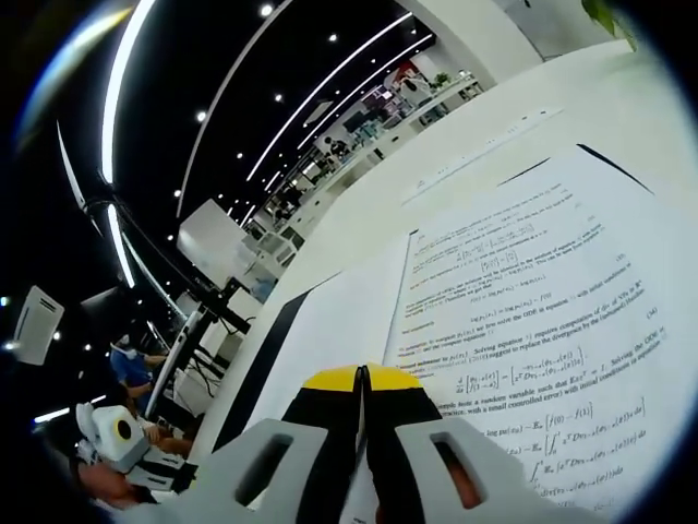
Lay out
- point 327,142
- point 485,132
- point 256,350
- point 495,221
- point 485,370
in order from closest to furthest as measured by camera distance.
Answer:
point 485,370, point 495,221, point 485,132, point 256,350, point 327,142

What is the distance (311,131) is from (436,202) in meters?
6.092

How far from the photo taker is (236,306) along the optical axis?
5.935ft

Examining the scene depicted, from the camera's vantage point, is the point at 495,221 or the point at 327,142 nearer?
the point at 495,221

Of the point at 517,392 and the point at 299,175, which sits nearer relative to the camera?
the point at 517,392

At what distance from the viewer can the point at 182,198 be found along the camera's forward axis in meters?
3.156

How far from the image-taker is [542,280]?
86 mm

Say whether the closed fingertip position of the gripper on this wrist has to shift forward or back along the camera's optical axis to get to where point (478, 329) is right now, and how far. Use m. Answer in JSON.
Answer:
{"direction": "back", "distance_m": 0.025}

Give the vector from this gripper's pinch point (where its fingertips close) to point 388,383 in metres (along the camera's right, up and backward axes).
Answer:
(0.009, 0.014, 0.039)

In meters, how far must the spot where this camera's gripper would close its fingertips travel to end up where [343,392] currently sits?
0.049

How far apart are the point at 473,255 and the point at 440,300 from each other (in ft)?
0.124

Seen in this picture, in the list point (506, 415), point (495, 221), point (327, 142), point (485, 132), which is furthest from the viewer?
point (327, 142)

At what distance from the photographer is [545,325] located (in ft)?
0.236

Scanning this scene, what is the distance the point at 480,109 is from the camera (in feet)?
1.398

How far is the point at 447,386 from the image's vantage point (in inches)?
3.56

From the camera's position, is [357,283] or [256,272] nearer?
[357,283]

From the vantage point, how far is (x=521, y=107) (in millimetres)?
253

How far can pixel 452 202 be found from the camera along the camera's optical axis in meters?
0.226

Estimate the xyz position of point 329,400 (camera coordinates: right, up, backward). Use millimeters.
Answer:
(-10, -48, -74)

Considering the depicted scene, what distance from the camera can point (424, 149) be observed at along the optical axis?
1.640 feet

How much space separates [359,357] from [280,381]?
123 mm

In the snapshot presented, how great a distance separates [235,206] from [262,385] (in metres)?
5.732

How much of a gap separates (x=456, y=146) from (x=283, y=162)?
5.734 m

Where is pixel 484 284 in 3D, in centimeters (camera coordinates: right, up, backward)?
(7.1, -0.9, -11.6)

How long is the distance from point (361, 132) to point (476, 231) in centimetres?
564.3

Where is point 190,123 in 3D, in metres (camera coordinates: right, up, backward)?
(-2.335, 2.009, -2.107)

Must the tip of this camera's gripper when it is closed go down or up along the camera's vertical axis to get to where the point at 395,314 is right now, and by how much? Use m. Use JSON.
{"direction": "up", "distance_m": 0.029}
